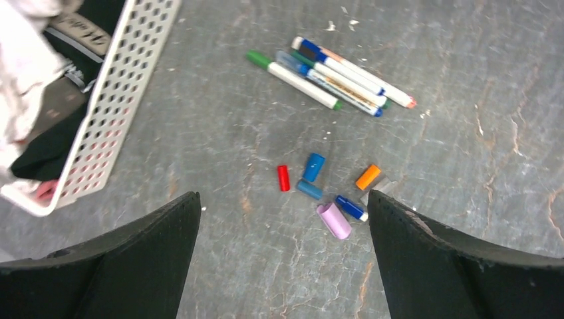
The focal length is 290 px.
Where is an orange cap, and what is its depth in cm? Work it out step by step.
Position in the image: (369, 176)
Edge pixels: (358, 187), (377, 166)
Span in pixels = √((377 - 358)² + (187 - 166)²) = 28 px
Physical span ≈ 3.1 cm
Depth = focal length · physical span / span in pixels = 290 · 3.1 / 28 = 32.1 cm
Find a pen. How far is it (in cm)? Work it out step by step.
Position in the image: (282, 73)
Edge pixels: (247, 52), (340, 107)
Span in pixels = √((340 - 247)² + (107 - 52)²) = 108 px
Physical span ≈ 12.2 cm
Depth = focal length · physical span / span in pixels = 290 · 12.2 / 108 = 32.8 cm
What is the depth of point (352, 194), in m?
0.338
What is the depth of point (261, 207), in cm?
35.7
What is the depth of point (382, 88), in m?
0.303
